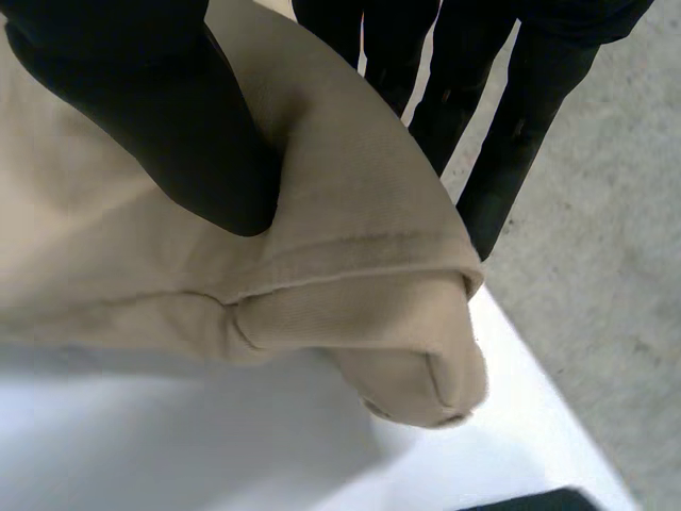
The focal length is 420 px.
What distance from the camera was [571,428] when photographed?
484 millimetres

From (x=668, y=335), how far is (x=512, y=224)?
20.8cm

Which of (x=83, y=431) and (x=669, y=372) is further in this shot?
(x=669, y=372)

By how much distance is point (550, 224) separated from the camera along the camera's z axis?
20.49 inches

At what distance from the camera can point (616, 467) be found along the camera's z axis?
48.8cm

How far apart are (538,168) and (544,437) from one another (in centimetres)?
31.5

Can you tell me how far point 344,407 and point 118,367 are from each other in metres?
0.127

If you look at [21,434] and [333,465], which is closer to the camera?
[21,434]

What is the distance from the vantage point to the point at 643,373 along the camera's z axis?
0.469 metres

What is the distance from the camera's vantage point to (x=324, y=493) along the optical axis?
20.8 cm

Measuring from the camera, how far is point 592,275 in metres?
0.495

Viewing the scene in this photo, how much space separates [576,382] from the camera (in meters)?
0.509

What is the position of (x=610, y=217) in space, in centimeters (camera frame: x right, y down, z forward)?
(31.7, -4.0, 48.2)

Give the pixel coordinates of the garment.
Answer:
[351,287]

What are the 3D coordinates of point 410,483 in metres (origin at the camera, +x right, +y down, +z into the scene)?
(0.044, 0.137, 0.247)

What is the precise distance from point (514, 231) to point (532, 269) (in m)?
0.054

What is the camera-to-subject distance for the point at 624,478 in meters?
0.484

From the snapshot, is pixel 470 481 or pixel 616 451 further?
pixel 616 451
